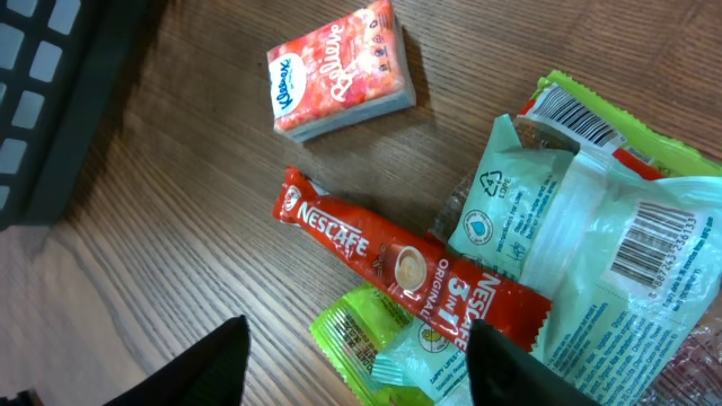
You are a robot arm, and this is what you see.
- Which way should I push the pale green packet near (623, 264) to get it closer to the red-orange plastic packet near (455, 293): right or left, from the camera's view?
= left
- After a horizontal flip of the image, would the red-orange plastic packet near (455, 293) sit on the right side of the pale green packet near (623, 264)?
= yes
